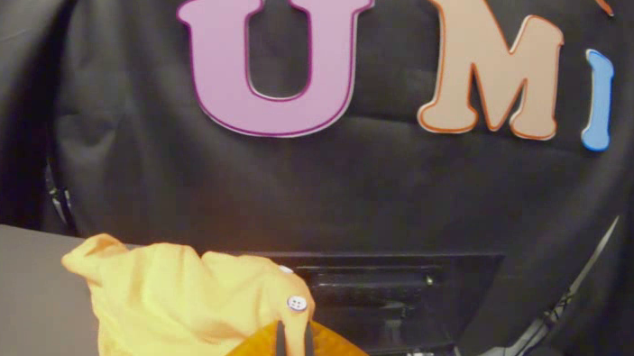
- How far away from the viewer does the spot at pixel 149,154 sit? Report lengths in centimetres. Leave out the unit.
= 50.5
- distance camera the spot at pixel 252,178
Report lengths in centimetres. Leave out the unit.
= 51.9
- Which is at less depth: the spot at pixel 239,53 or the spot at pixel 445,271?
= spot at pixel 445,271
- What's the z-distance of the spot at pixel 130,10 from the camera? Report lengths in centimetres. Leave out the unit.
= 38.9
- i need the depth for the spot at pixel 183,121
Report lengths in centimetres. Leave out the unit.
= 48.1
